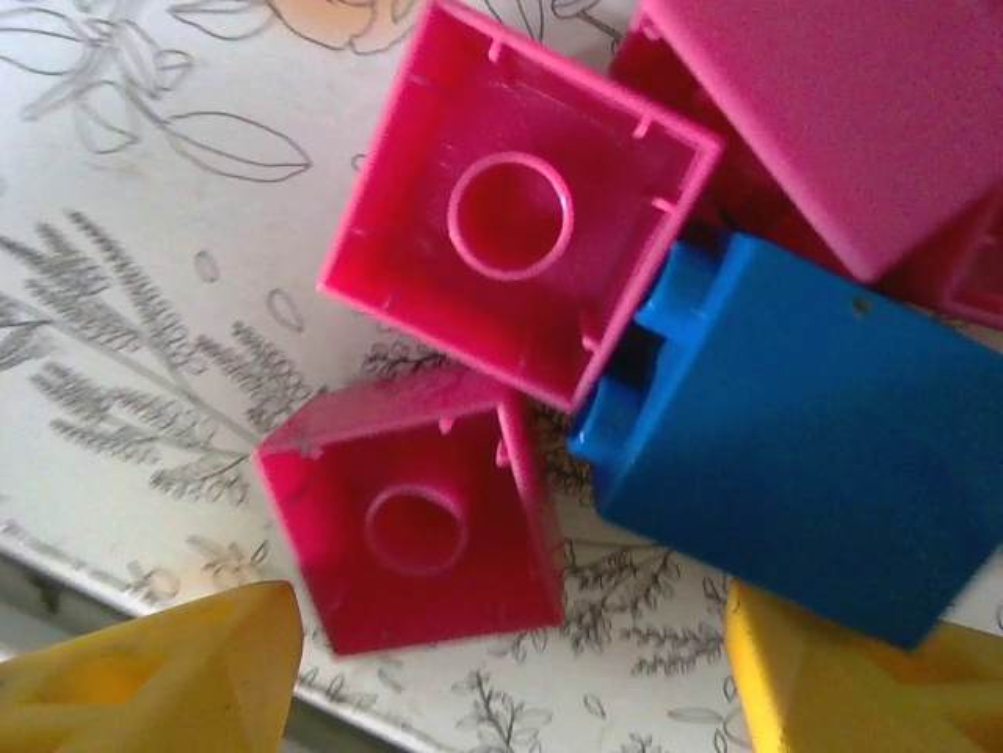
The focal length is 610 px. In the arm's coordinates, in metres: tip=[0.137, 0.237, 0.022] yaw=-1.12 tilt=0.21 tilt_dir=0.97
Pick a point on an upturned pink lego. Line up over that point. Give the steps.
Upturned pink lego: pixel (416, 526)
Spot straight below the gripper: (518, 577)
Offset right in the picture: about -0.011 m
Offset up in the picture: about 0.020 m
Picture right, in the arm's axes = (cos(yaw), sin(yaw)) = (cos(-1.12), sin(-1.12)) = (0.436, -0.900)
Picture up, in the arm's axes = (-sin(yaw), cos(yaw)) = (0.900, 0.436)
Move = offset right * picture right + offset up * picture up = -0.011 * (0.436, -0.900) + 0.020 * (0.900, 0.436) = (0.013, 0.019) m
Target = tip + move = (0.137, 0.237) + (0.013, 0.019) = (0.150, 0.256) m
Distance to move = sqrt(0.013^2 + 0.019^2) = 0.023 m
Already lined up (within 0.02 m)? 0.023 >= 0.02, so no
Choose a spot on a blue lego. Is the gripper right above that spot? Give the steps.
Blue lego: pixel (800, 424)
Spot straight below the gripper: (518, 577)
Offset right in the picture: about 0.030 m
Offset up in the picture: about 0.039 m
Picture right, in the arm's axes = (cos(yaw), sin(yaw)) = (cos(-1.12), sin(-1.12)) = (0.436, -0.900)
Picture up, in the arm's axes = (-sin(yaw), cos(yaw)) = (0.900, 0.436)
Move = offset right * picture right + offset up * picture up = 0.030 * (0.436, -0.900) + 0.039 * (0.900, 0.436) = (0.048, -0.010) m
Target = tip + move = (0.137, 0.237) + (0.048, -0.010) = (0.185, 0.227) m
Distance to move = sqrt(0.048^2 + (-0.010)^2) = 0.049 m
Lined up (within 0.02 m)? 0.049 >= 0.02, so no
